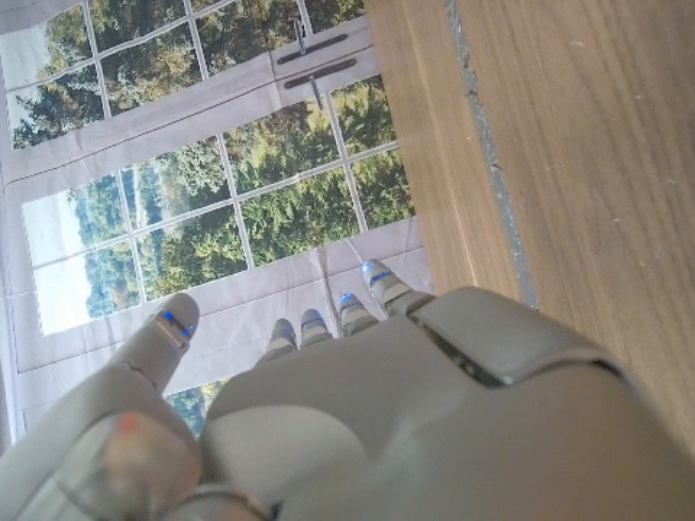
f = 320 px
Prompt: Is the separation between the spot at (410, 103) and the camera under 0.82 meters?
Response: yes

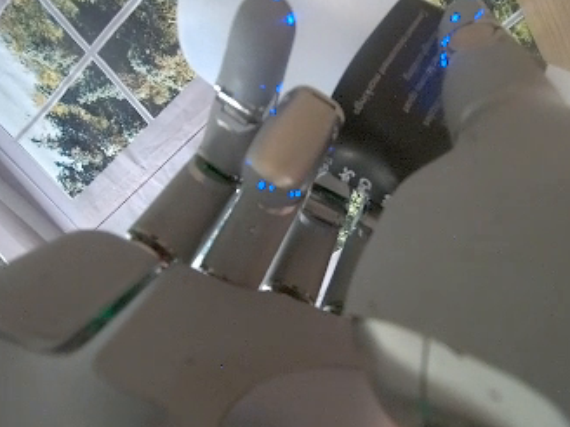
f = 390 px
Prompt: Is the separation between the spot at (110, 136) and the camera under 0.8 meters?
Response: yes

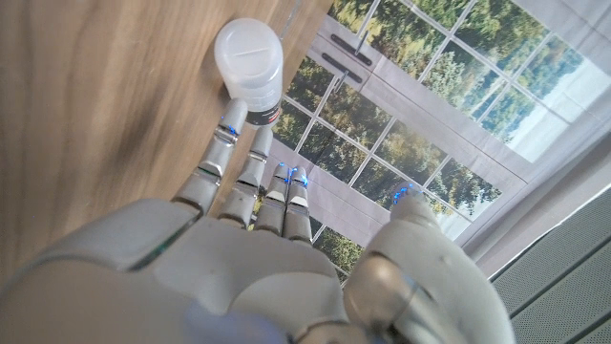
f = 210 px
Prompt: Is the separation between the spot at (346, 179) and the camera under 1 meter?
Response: yes

